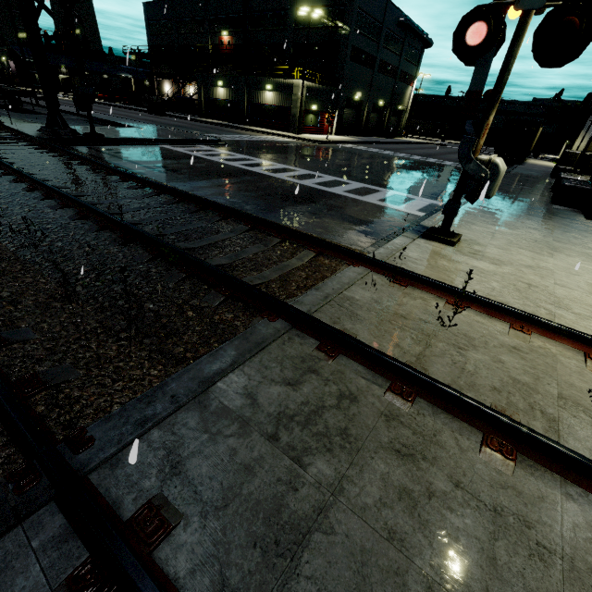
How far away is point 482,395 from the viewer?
2.79 m

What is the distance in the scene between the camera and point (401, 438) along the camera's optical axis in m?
2.31

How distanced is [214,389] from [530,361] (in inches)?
134

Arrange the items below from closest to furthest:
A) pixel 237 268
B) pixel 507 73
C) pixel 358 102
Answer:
pixel 237 268, pixel 507 73, pixel 358 102

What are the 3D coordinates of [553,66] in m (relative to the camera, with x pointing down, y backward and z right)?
(-3.79, -4.89, 4.25)

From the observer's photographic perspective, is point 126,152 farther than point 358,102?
No

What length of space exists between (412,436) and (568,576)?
3.40 ft

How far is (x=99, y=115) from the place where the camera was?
2597cm

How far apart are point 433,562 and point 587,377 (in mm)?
2848

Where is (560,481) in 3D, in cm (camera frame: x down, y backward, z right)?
(135, -216, 192)

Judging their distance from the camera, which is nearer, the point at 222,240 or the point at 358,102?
the point at 222,240

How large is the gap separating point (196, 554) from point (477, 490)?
1843 mm

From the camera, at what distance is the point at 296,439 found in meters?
2.21

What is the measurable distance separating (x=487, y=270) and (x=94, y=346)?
6096 mm

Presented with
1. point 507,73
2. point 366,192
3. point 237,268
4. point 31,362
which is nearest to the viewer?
point 31,362

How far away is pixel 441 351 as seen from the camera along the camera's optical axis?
327 cm

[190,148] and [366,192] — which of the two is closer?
[366,192]

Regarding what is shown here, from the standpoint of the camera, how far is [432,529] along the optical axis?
1.81m

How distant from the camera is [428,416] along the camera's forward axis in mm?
2518

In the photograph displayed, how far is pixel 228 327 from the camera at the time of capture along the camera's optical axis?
3.33m

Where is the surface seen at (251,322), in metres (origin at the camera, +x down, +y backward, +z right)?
(0.31, -3.43, -0.52)

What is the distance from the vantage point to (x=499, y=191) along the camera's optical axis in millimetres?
13516

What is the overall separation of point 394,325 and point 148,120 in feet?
117
